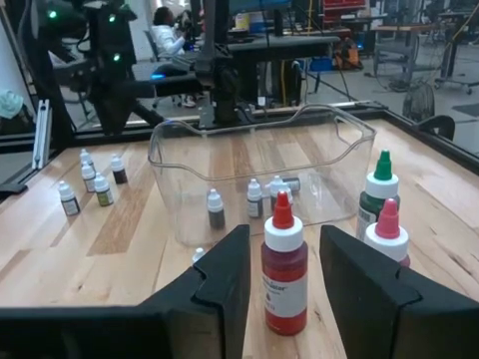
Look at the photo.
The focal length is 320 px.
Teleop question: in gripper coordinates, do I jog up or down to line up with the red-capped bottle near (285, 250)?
Go down.
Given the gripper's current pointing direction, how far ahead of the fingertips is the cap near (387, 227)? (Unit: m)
I'd say 0.095 m.
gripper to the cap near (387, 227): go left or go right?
It's right for the cap near (387, 227).
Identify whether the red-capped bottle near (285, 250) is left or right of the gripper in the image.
The answer is right.
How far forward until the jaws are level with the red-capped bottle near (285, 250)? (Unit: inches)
Around 3.7 in forward.
